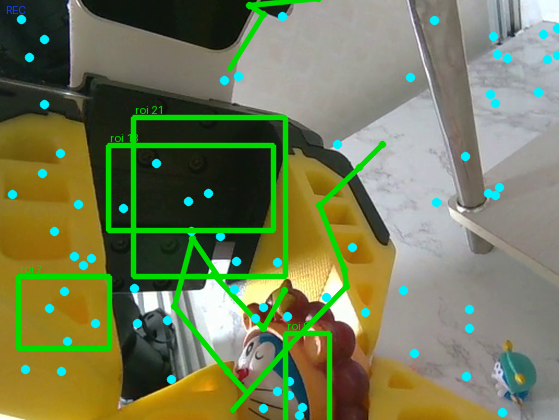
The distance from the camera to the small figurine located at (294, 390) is 7.2 centimetres.
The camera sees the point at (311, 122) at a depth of 75.6 centimetres.
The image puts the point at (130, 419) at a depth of 6.7 centimetres.
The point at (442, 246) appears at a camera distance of 46.1 centimetres.
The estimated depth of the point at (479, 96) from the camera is 63.2 centimetres.
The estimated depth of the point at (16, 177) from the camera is 8.3 centimetres.
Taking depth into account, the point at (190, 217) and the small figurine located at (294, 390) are 8.8 centimetres apart.
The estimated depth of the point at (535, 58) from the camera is 64.3 centimetres.
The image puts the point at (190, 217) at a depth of 14.8 centimetres.
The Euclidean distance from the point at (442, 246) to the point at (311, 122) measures 37.3 centimetres.
